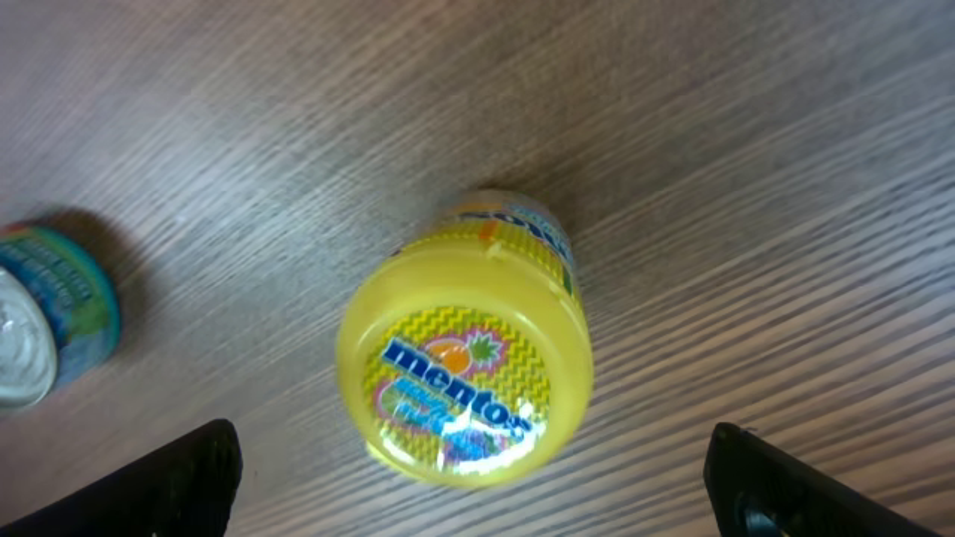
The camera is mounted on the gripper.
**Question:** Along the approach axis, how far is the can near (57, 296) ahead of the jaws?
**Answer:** 10 cm.

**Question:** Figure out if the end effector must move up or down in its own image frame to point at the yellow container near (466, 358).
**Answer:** Up.

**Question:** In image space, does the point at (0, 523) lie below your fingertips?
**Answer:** Yes.

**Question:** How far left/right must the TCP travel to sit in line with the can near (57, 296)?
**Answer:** 17 cm left.

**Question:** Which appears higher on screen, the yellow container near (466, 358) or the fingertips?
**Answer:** The yellow container near (466, 358).

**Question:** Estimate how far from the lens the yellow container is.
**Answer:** 10 cm.

